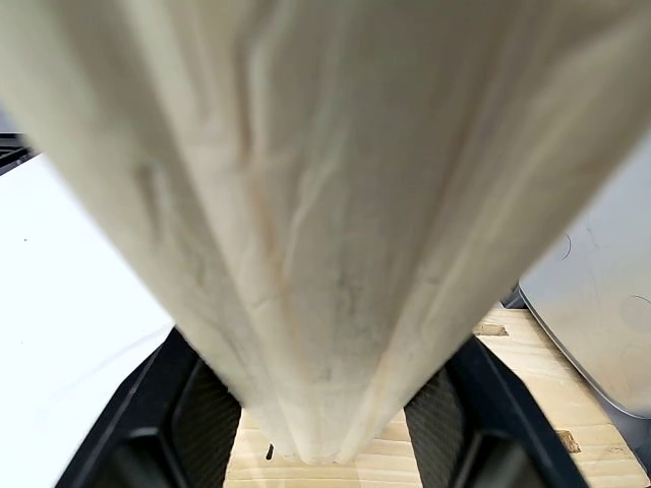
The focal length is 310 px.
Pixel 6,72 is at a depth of 4.2cm.
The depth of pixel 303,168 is 4.3cm.
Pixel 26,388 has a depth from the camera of 20.8cm.
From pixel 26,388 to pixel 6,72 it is 25.5cm.
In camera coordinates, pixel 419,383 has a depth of 6.6cm.
